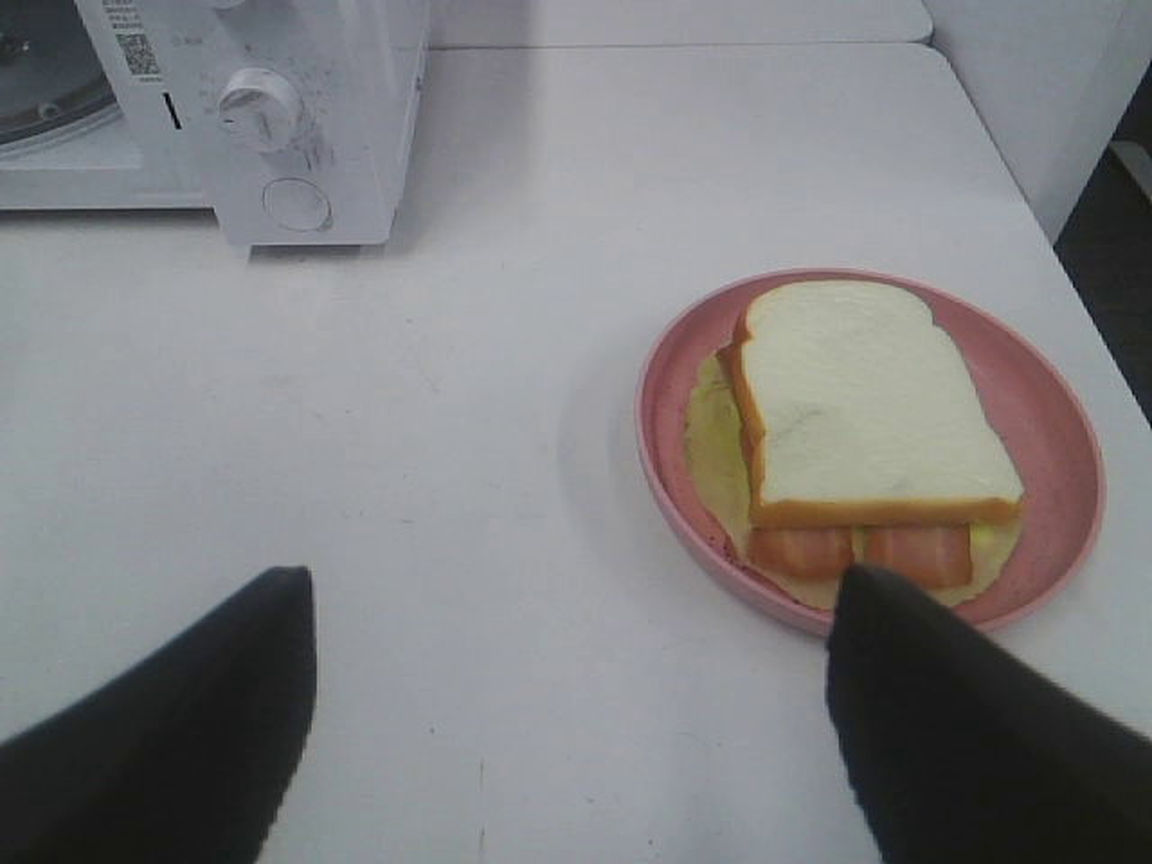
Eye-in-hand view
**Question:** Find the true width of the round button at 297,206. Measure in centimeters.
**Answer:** ~3.5 centimeters

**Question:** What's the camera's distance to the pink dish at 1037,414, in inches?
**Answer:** ~17.0 inches

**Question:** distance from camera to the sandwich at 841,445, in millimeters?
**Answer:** ~381 millimeters

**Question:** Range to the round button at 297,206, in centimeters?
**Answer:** ~49.7 centimeters

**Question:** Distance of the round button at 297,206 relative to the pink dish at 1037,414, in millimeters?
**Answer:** ~395 millimeters

